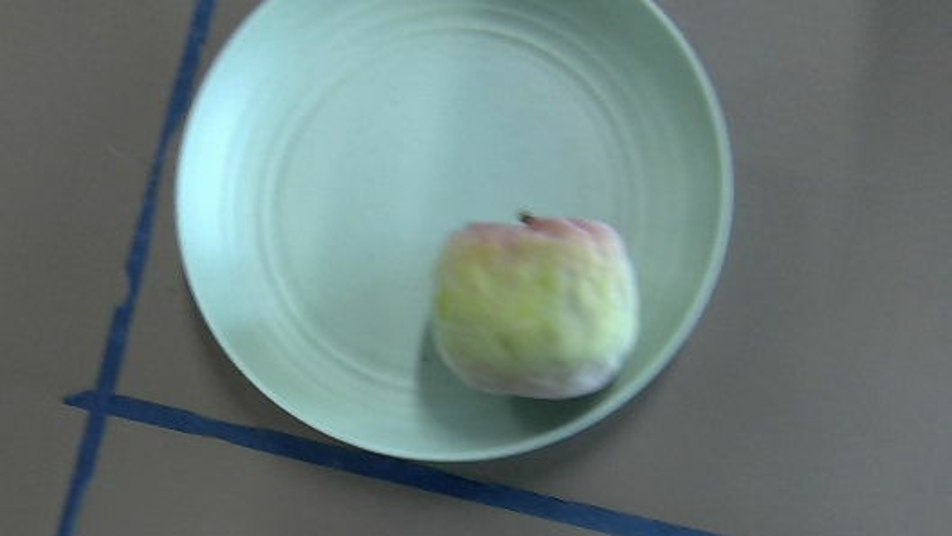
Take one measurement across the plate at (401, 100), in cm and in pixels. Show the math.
Actual span ~ 22.9 cm
Edges: (177, 209), (729, 209)
Apparent span = 729 - 177 = 552 px
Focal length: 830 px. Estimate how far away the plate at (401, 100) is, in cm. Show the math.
Distance from the camera = focal length * actual span / apparent span = 830 * 22.9 / 552 = 34.4 cm
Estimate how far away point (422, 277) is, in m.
0.366
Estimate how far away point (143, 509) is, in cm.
37.8
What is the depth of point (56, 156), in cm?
40.7
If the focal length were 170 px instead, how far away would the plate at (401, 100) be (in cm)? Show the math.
Distance from the camera = focal length * actual span / apparent span = 170 * 22.9 / 552 = 7.1 cm
